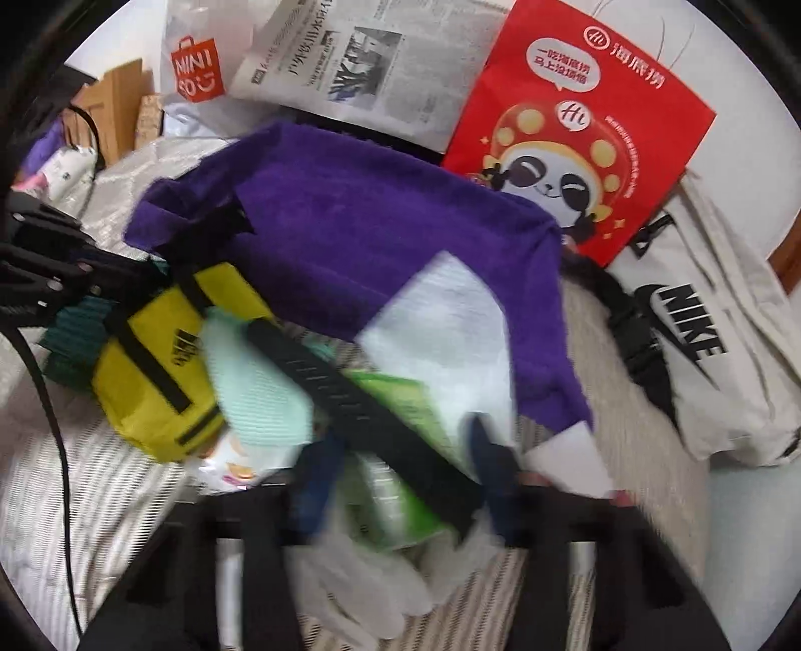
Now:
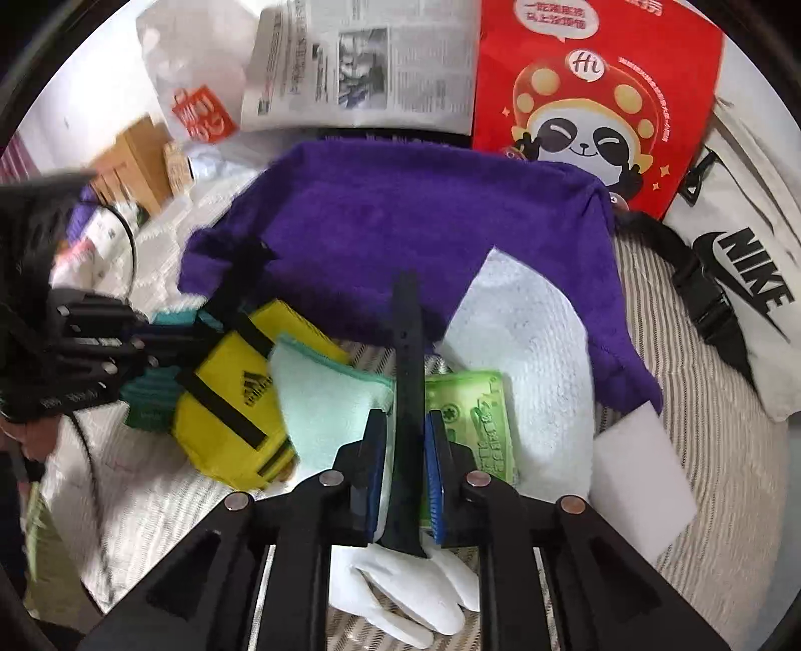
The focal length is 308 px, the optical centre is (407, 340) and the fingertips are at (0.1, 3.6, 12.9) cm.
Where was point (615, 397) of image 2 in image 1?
[547, 415]
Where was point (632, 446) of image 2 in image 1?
[565, 462]
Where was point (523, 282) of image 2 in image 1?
[467, 290]
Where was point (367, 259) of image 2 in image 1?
[321, 245]
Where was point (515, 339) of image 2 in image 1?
[448, 344]
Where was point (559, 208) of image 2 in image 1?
[513, 238]
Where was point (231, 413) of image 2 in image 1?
[157, 371]
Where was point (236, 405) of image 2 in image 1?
[164, 364]
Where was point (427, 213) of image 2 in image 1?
[387, 215]
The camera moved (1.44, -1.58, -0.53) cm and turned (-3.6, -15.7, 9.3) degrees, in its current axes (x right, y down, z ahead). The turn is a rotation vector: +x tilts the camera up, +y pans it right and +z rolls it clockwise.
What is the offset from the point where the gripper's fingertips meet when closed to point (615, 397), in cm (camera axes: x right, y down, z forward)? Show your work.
Match in image 1: (547, 415)
Lens distortion: too large to triangulate
Depth by eye ≈ 15.4 cm
Right of the camera ≈ 12.7 cm
Down from the camera ≈ 3.5 cm
Offset = (right, down, depth) - fingertips = (12.7, 3.5, 15.4) - (0.1, 3.6, 12.9) = (12.6, -0.1, 2.5) cm
If I closed now, would that point be between the fingertips? no
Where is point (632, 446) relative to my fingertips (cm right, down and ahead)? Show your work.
Match in image 1: (565, 462)
Lens distortion: too large to triangulate
Depth by eye ≈ 11.9 cm
Right of the camera ≈ 11.5 cm
Down from the camera ≈ 5.4 cm
Offset = (right, down, depth) - fingertips = (11.5, 5.4, 11.9) - (0.1, 3.6, 12.9) = (11.4, 1.8, -1.0) cm
If I closed now, would that point be between the fingertips? no
